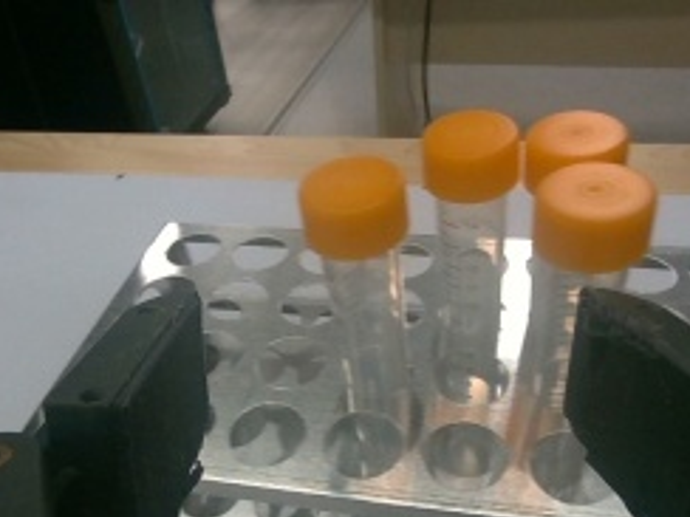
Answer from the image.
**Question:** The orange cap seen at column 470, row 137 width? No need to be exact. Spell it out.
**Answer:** two centimetres

